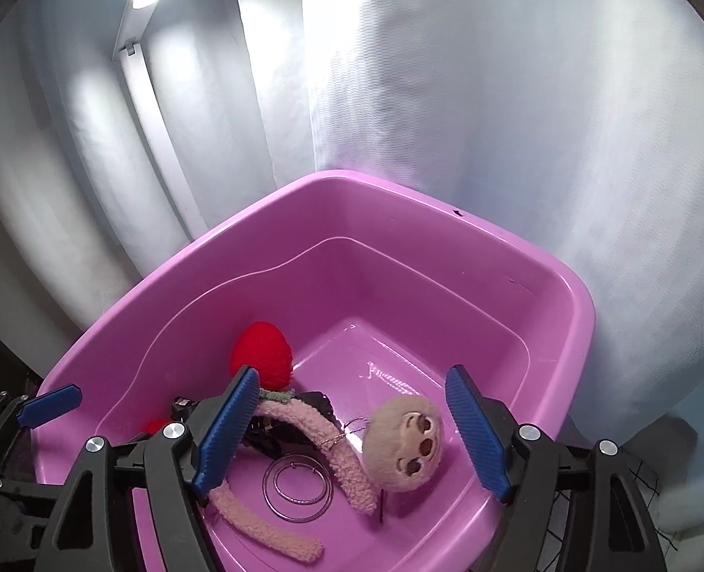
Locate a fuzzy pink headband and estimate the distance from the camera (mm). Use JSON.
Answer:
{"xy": [312, 425], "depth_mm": 207}

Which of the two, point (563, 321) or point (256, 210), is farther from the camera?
point (256, 210)

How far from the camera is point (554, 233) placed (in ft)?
0.649

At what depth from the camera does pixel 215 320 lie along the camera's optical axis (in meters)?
0.242

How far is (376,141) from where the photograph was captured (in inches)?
8.09

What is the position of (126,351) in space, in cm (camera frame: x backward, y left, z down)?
(-18.6, 18.1, 5.0)

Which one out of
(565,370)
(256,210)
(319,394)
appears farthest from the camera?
(319,394)

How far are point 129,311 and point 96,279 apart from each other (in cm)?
30.1

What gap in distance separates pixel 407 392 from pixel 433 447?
0.119 meters

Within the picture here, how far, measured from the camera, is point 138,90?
0.784 feet

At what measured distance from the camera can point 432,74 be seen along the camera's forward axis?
0.509 ft

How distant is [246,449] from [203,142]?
388mm

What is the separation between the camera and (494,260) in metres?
0.182

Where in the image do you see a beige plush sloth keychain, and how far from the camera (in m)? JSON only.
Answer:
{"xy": [407, 445], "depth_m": 0.174}

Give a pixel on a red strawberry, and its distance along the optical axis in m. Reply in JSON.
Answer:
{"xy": [261, 354], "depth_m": 0.236}

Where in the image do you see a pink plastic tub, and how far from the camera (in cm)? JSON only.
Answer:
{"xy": [560, 318], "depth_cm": 14.1}

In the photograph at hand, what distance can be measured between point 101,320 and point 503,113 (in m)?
0.340

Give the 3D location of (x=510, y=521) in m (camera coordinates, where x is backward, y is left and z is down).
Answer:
(-0.043, -0.035, 0.051)

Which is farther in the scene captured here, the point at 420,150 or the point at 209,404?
the point at 420,150

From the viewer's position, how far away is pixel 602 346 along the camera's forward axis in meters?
0.146

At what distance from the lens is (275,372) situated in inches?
9.04
